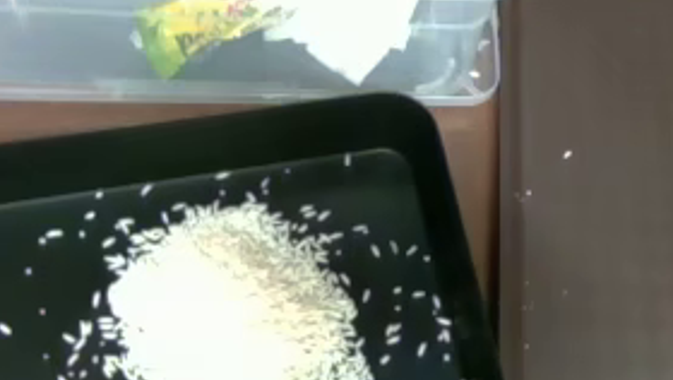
please estimate depth for the point at (292, 361)
In cm, please. Just the number. Answer: 36.8
For this image, determine the depth of the point at (417, 270). In cm, please. Just the number. Answer: 38.7
Depth to the point at (138, 217), please. In cm, please. Just the number. Answer: 40.4
Let me know the depth of the point at (58, 10). In cm, please. Just the number. Answer: 37.9
Report the point-to-point distance between the point at (292, 361) and the point at (138, 217). In cm, please. Just the number. Answer: 10.6
